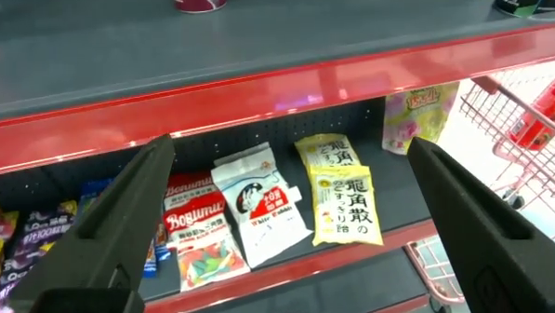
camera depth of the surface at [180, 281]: 546 mm
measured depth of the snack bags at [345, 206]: 630 mm
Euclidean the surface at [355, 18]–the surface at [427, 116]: 471 mm
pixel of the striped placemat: no striped placemat in view
